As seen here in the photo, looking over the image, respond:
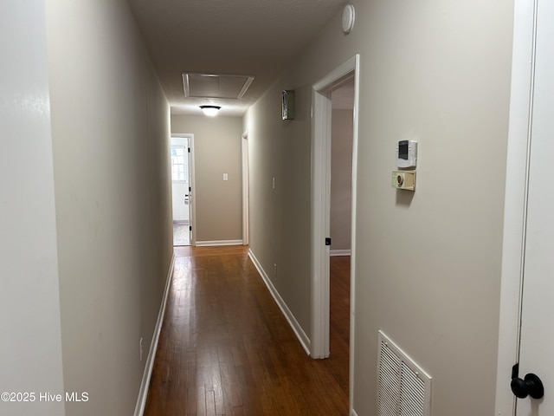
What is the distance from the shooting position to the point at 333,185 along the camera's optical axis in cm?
642

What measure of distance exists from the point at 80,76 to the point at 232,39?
1.78m

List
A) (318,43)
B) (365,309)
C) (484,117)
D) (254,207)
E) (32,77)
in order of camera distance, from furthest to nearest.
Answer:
(254,207) → (318,43) → (365,309) → (484,117) → (32,77)

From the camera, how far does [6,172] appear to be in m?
0.74

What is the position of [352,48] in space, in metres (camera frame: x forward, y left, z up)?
(2.13, -0.43, 0.90)

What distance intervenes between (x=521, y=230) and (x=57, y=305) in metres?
1.26

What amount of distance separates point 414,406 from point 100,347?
4.26 feet

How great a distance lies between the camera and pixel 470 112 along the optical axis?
125 cm

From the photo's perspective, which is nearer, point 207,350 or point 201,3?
point 201,3

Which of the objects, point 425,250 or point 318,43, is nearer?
point 425,250

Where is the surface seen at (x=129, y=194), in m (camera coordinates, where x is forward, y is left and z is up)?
(2.13, 0.83, 0.08)

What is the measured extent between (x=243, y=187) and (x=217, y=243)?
1190 millimetres

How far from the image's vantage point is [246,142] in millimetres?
7113

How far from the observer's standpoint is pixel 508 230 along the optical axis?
3.61 ft

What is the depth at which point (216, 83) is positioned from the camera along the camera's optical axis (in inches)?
169

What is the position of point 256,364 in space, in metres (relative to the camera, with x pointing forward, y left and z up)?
(2.89, 0.15, -1.19)

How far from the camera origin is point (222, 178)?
23.6 ft

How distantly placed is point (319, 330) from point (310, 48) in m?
2.17

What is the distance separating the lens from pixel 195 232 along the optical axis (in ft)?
23.6

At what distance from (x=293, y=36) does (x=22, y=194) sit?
2396 mm

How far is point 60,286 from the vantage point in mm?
1012

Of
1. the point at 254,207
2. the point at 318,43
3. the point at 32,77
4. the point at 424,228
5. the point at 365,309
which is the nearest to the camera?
the point at 32,77

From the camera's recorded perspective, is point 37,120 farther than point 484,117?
No
